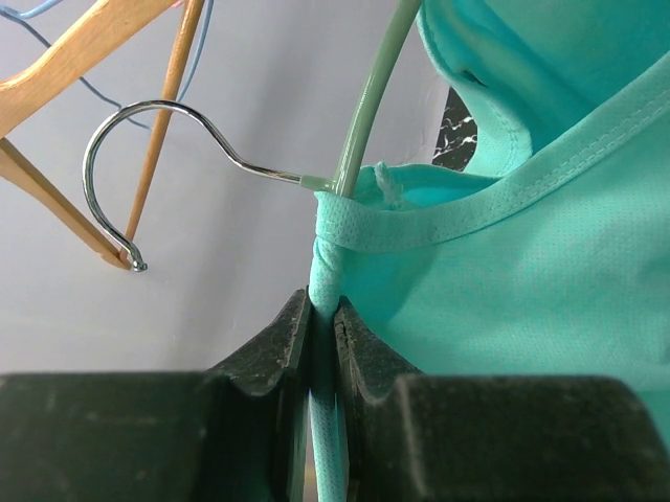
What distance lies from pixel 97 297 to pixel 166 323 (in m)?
0.093

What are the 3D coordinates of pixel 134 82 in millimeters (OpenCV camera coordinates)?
(-249, -222, 525)

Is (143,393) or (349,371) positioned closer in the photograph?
(143,393)

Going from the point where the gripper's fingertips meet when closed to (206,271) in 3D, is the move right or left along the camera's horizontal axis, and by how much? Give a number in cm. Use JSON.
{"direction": "left", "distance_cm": 16.6}

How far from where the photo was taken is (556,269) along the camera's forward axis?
133mm

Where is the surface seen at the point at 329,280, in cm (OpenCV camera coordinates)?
(0.1, 0.8, 12.2)

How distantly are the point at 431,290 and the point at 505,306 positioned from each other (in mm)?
25

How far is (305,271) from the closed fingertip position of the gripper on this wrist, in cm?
46.8

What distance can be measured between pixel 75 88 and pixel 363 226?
0.537 m

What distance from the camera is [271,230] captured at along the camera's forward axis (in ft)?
1.956

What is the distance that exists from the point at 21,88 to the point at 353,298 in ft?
0.875

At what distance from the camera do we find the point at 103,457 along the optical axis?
3.0cm

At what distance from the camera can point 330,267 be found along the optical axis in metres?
0.122

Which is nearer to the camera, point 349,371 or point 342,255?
point 349,371

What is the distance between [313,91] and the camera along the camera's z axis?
60.1 cm

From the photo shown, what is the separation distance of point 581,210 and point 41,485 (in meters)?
0.146

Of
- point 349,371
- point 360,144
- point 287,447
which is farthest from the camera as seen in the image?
point 360,144

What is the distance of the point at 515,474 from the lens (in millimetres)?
29

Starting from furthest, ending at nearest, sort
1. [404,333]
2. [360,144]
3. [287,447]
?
[404,333] > [360,144] > [287,447]

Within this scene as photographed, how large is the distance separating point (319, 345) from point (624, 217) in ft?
0.333

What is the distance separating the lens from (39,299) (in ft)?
1.667

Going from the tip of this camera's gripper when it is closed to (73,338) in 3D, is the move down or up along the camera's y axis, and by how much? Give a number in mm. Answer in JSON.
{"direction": "down", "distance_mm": 90}

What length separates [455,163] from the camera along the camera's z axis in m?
0.590

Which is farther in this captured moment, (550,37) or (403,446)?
(550,37)

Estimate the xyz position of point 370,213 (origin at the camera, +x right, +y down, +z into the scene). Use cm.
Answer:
(1.3, -1.2, 12.4)

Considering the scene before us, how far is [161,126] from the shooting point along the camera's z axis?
0.972 ft

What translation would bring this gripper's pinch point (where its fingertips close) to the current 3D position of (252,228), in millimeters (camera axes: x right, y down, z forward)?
(-105, -55, 438)
